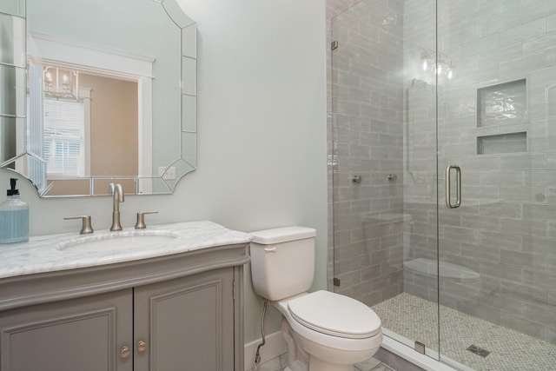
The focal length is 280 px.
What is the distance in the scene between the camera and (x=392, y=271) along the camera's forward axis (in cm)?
237

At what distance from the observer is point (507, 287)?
6.54 ft

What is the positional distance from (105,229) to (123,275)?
1.71 ft

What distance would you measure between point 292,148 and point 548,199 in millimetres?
1688

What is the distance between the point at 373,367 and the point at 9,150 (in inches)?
84.2

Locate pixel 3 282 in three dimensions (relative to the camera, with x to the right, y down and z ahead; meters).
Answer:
(-0.70, 0.25, 0.72)

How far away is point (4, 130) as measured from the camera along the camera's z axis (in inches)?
43.8

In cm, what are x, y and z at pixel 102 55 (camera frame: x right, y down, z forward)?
(-81, -60, 129)

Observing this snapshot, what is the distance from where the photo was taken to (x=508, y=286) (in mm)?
1990

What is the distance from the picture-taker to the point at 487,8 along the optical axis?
6.69ft

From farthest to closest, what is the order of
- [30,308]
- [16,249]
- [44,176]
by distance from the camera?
1. [44,176]
2. [16,249]
3. [30,308]

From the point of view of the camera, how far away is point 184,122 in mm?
1494

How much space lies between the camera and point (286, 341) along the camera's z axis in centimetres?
165

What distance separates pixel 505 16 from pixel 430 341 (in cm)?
226

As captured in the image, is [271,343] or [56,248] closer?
[56,248]

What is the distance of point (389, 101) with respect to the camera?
7.66 feet

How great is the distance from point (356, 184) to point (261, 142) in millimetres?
891

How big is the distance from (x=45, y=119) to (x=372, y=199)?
6.94ft

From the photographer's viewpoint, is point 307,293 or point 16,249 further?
point 307,293

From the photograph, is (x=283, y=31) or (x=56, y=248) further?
(x=283, y=31)

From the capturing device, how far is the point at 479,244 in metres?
2.13

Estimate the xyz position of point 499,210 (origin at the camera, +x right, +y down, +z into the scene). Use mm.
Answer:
(1611, 183, 2041)

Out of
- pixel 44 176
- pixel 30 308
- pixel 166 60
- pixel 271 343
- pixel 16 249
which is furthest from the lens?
pixel 271 343
